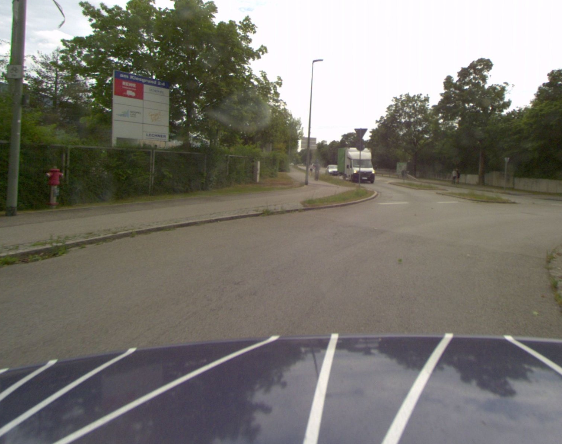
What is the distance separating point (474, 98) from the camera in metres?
29.1

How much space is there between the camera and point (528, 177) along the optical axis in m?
28.5

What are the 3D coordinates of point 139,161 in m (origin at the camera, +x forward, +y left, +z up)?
(12.42, 4.78, 2.19)

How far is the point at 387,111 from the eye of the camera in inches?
1934

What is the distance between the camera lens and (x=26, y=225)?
8.22 m

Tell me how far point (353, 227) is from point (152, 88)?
31.6 feet

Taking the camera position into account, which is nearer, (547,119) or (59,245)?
(59,245)

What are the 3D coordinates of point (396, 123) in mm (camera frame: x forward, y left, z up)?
(48588, -17920, 15031)

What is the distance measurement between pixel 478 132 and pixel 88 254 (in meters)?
32.7

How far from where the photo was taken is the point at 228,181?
18.8 metres

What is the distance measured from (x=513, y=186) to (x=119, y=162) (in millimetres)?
35623

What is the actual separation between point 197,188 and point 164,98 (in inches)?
156

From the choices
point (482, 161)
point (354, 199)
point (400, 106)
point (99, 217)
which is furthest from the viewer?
point (400, 106)

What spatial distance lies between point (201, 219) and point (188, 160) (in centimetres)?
598

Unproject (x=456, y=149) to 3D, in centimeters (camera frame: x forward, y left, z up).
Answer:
(3875, -2213, 894)

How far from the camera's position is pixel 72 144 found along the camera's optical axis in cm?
1018

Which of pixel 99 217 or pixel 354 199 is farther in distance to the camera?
pixel 354 199

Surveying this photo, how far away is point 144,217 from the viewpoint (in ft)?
31.4

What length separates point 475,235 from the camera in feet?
25.8

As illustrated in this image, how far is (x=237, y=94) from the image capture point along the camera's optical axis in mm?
13420

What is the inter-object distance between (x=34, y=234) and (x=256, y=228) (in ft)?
14.4

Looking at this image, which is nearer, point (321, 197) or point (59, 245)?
point (59, 245)

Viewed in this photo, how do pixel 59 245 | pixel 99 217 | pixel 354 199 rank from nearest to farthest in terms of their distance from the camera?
pixel 59 245 < pixel 99 217 < pixel 354 199
